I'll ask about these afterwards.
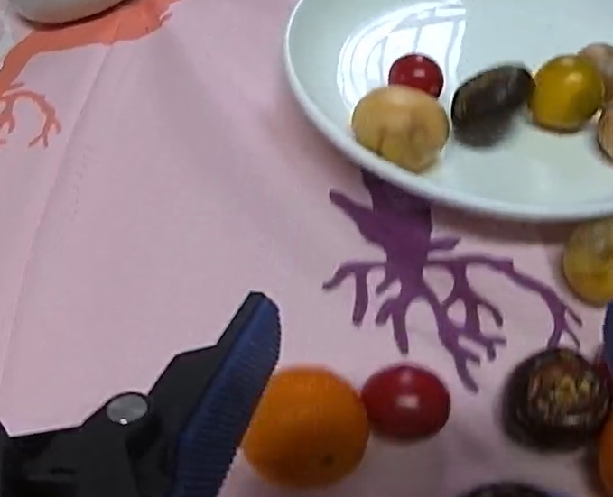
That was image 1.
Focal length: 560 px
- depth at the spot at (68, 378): 22.2 centimeters
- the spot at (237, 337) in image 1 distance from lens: 10.3 centimeters
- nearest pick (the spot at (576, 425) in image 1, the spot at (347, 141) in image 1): The spot at (576, 425) in image 1
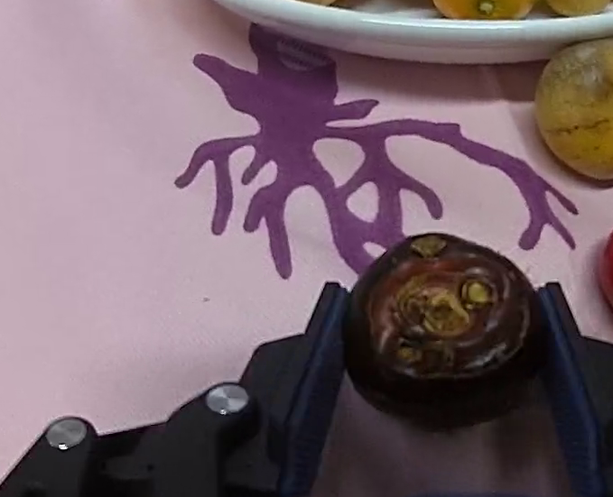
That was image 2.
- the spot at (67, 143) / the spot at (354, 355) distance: 12.3 centimeters
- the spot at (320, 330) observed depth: 10.5 centimeters
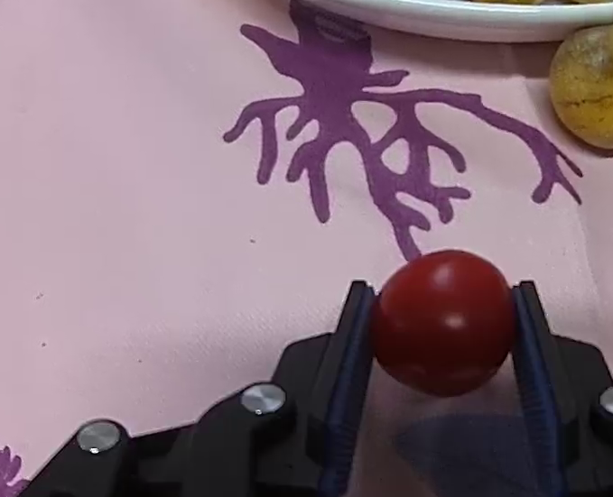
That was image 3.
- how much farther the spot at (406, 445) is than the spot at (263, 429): 4.7 centimeters
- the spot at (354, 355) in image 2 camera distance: 10.9 centimeters
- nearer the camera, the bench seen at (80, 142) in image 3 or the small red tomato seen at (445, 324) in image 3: The small red tomato
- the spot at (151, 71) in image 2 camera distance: 18.1 centimeters
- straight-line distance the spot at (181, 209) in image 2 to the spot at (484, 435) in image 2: 9.8 centimeters
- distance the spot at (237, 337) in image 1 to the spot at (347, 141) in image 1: 15.4 centimeters
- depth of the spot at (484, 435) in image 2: 11.3 centimeters
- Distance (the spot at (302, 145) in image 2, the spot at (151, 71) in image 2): 6.7 centimeters
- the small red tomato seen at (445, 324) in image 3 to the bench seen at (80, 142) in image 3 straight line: 14.3 centimeters
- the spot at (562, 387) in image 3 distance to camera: 8.1 centimeters
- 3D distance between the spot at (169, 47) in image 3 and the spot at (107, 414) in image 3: 13.1 centimeters
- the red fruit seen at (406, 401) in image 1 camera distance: 18.9 centimeters
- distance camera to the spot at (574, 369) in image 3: 8.7 centimeters
